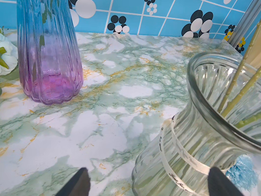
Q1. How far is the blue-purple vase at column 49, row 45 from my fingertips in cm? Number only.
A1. 24.3

